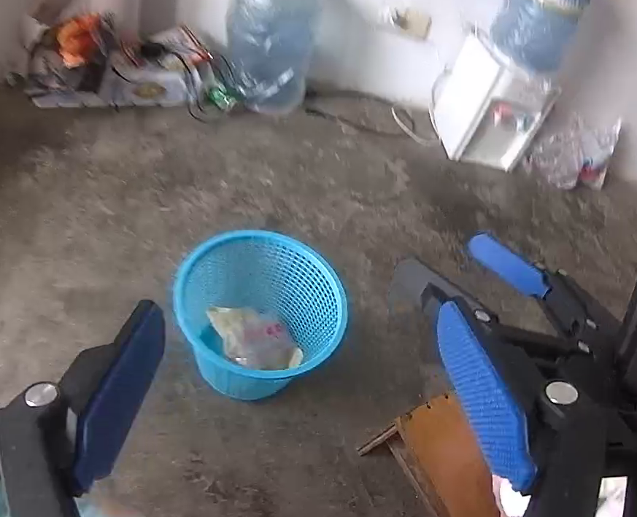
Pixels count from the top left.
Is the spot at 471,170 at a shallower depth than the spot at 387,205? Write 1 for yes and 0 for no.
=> 0
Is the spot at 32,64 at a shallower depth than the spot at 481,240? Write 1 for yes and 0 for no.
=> 0
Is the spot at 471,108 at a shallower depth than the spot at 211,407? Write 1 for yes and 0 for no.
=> 0
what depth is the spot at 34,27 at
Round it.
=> I'd estimate 98 centimetres.
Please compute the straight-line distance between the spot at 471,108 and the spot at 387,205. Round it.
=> 44 centimetres or so.
